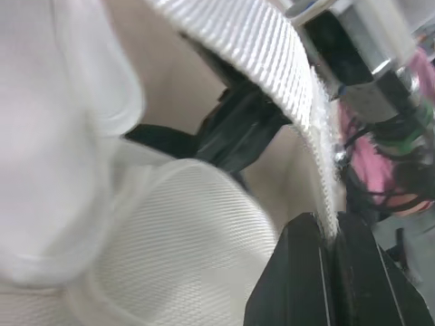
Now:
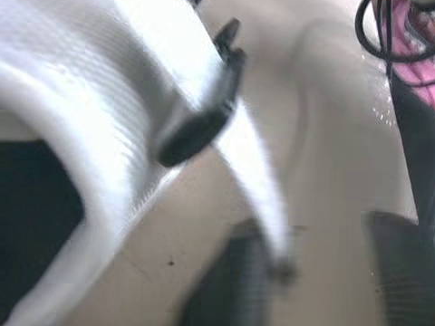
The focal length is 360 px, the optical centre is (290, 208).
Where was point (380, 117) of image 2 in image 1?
hidden
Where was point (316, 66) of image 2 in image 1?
[300, 181]
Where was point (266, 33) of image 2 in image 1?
[270, 151]
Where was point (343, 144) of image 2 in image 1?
hidden
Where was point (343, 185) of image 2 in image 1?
hidden
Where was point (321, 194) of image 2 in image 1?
hidden
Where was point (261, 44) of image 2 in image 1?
[266, 164]
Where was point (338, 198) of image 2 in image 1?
hidden
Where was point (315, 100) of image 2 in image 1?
hidden
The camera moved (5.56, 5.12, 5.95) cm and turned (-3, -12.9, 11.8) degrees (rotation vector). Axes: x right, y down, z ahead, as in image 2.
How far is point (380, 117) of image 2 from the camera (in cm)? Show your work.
Same point in image 1: hidden, so can't triangulate
Depth by eye ≈ 26.1 cm
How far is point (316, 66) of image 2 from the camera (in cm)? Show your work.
Same point in image 1: (300, 181)
Lens distortion: small
Corrected for the turn = (300, 181) rotated by (3, 12.9, -11.8) degrees = (375, 151)
Disparity in y = 151 - 66 = 85 px
Pixels from centre = 151 - 208 = -57 px
Depth = (focal length × move down - pixels from centre × move ahead) / disparity = (360 × 5.12 - (-57) × 5.95) / 85 = (1843.2 - (-339.15)) / 85 = 2182.35 / 85 = 25.7 cm
